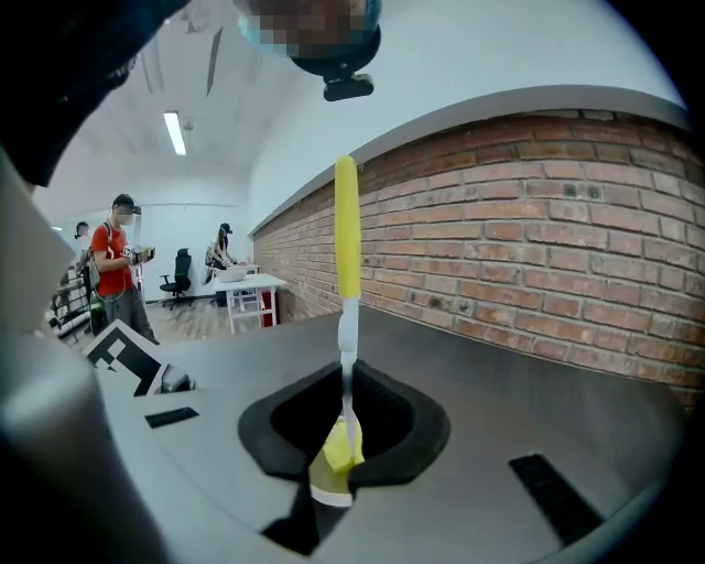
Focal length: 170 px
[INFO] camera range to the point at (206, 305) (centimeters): 287
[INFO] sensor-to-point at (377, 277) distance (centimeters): 69
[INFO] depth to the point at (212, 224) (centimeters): 262
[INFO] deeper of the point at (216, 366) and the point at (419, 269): point at (419, 269)
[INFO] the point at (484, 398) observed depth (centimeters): 20
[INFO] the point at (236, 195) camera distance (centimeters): 280
